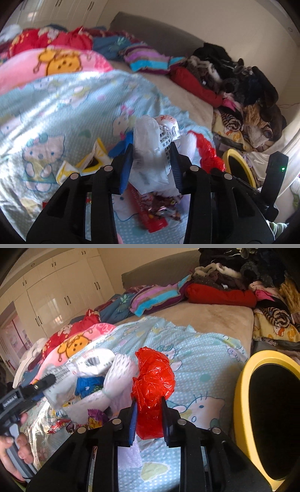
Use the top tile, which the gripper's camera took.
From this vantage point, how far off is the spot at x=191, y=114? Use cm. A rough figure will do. 54 centimetres or so.
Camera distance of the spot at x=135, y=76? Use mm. The camera is 599 millimetres from the spot at x=135, y=76.
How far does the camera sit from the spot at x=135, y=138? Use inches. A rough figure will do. I'd estimate 5 inches.
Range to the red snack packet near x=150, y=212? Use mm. 129 millimetres from the camera.
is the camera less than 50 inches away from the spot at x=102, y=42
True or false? true
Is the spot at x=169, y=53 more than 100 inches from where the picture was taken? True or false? false
